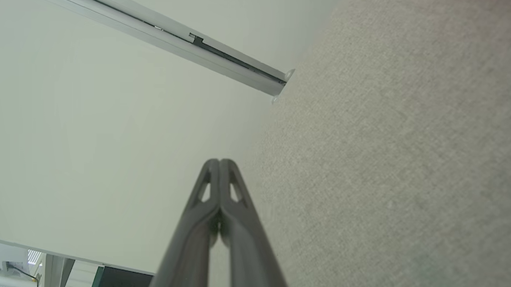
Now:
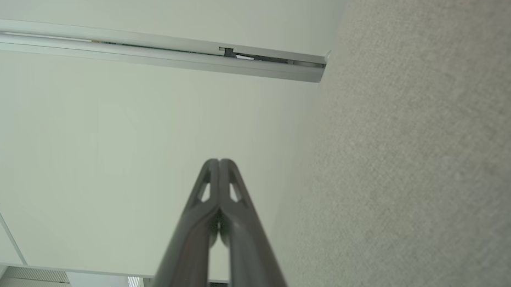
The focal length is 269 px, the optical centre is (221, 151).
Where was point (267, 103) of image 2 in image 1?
[223, 102]
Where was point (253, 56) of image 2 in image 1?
[220, 53]
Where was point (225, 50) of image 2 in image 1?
[195, 38]
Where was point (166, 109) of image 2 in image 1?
[118, 80]
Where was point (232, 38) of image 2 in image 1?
[206, 28]
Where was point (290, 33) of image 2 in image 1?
[261, 42]
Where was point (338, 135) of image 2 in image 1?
[287, 146]
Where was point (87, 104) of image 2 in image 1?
[27, 48]
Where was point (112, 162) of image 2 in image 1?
[41, 121]
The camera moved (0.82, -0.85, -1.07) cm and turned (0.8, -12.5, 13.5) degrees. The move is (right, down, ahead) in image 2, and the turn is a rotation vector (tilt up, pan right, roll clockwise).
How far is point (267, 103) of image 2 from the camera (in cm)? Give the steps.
Match in image 1: (223, 102)
Lens distortion: small
Corrected for the turn = (223, 102) rotated by (-0.8, 12.5, -13.5) degrees = (271, 99)
Parallax in x = 271 − 267 = 4 px, too small to triangulate
Depth by eye ≈ 71.3 cm
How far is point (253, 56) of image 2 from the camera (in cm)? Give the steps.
Match in image 1: (220, 53)
Lens distortion: small
Corrected for the turn = (220, 53) rotated by (-0.8, 12.5, -13.5) degrees = (256, 52)
Parallax in y = 52 − 56 = -4 px, too small to triangulate
Depth by eye ≈ 66.0 cm
